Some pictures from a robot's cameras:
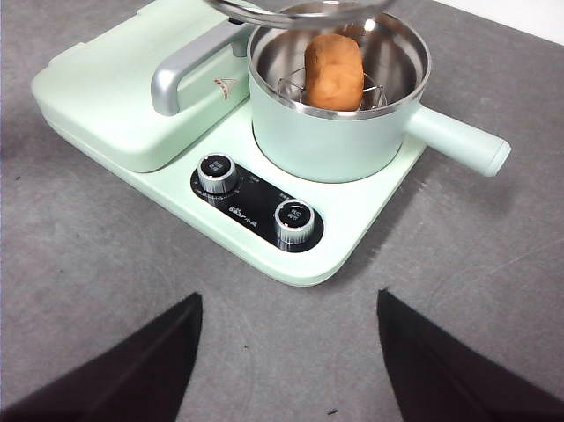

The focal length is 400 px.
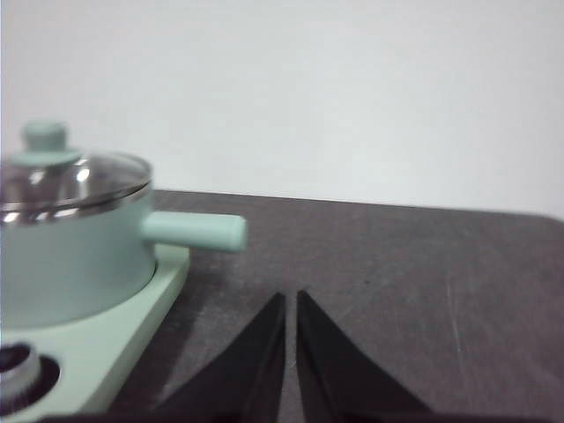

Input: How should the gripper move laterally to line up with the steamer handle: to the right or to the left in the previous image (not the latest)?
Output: Right.
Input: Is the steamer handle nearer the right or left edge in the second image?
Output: Left.
